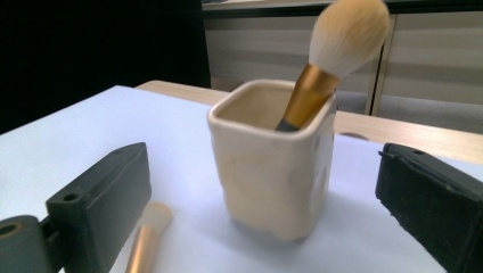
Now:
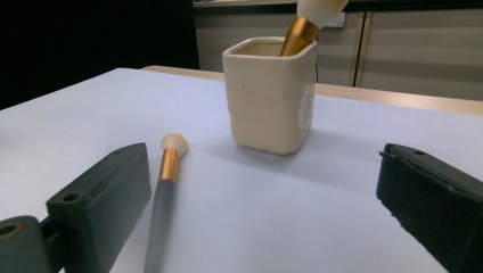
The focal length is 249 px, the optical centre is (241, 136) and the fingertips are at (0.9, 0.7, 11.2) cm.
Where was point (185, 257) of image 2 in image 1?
out of view
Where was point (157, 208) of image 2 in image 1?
out of view
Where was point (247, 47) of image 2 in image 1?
[245, 95]
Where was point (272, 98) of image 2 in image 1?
[273, 182]
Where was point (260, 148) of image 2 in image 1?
[260, 230]
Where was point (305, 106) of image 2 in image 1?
[320, 184]
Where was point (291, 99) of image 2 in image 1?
[299, 186]
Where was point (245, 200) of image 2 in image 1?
out of view
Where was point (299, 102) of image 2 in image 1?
[310, 185]
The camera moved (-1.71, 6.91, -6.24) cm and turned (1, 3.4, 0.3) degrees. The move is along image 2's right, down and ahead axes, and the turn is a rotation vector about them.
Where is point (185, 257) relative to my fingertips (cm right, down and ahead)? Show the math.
In image 1: out of view, so can't triangulate
Estimated depth ≈ 18.0 cm
Right of the camera ≈ -4.1 cm
Down from the camera ≈ 8.9 cm
Offset = (right, down, depth) − fingertips = (-4.1, 8.9, 18.0) − (0.9, 0.7, 11.2) = (-5.0, 8.2, 6.8) cm
Between the fingers? no
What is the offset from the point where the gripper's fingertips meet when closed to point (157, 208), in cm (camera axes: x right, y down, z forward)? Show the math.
In image 1: out of view, so can't triangulate
Estimated depth ≈ 20.6 cm
Right of the camera ≈ -7.0 cm
Down from the camera ≈ 6.1 cm
Offset = (right, down, depth) − fingertips = (-7.0, 6.1, 20.6) − (0.9, 0.7, 11.2) = (-7.9, 5.4, 9.4) cm
Between the fingers? no
